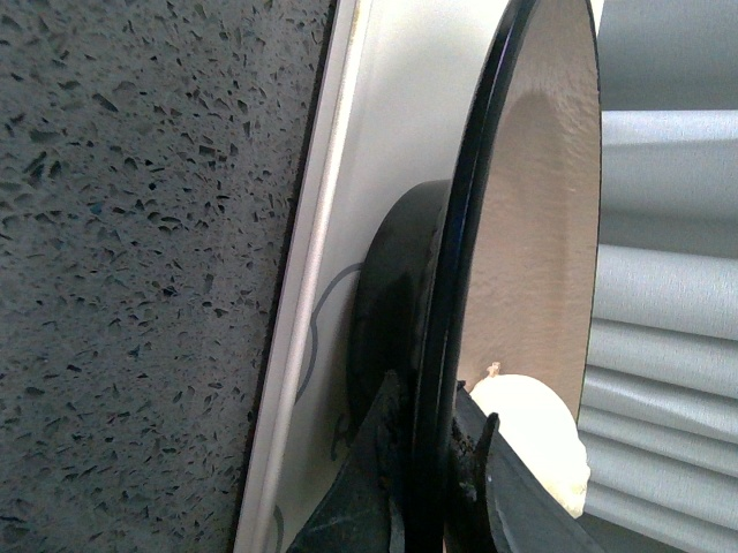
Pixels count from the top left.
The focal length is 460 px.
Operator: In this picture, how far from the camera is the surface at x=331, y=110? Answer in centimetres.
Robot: 10.9 cm.
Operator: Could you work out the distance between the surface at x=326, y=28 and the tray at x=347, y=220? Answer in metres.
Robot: 0.050 m.
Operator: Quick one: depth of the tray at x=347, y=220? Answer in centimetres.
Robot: 13.2 cm.
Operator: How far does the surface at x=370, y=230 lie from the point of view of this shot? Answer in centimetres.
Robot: 14.3 cm.
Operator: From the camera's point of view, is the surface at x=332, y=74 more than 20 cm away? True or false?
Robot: False.
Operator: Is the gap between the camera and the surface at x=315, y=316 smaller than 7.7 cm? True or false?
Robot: False.
